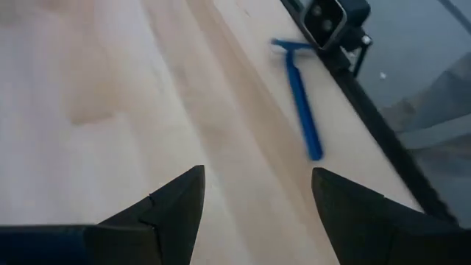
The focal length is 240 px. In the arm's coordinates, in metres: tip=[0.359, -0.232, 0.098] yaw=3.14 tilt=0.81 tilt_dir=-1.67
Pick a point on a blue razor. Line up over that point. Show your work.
Blue razor: pixel (302, 103)
Going straight down, the gripper lands at: (240, 207)
Error right in the picture ≈ 0.057 m
Error up in the picture ≈ 0.092 m
Picture right, in the arm's axes = (cos(yaw), sin(yaw)) = (cos(3.14), sin(3.14)) = (-1.000, 0.002)
Picture up, in the arm's axes = (-sin(yaw), cos(yaw)) = (-0.002, -1.000)
Move = error right * picture right + error up * picture up = 0.057 * (-1.000, 0.002) + 0.092 * (-0.002, -1.000) = (-0.057, -0.092) m
Goal = tip + move = (0.359, -0.232) + (-0.057, -0.092) = (0.302, -0.324) m
Distance to move = sqrt((-0.057)^2 + (-0.092)^2) = 0.108 m
Lined up before moving (within 0.02 m)? 0.108 >= 0.02, so no
